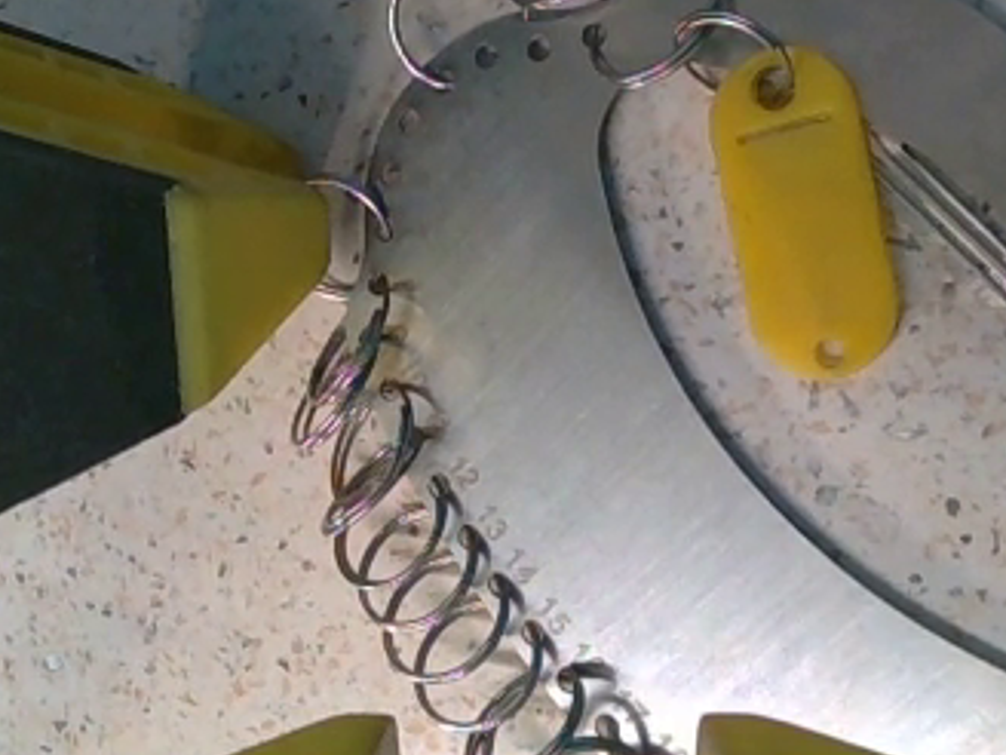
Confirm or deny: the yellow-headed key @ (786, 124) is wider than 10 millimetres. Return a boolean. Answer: True
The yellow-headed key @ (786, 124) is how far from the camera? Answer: 17.4 centimetres
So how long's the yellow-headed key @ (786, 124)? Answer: 4.8 centimetres
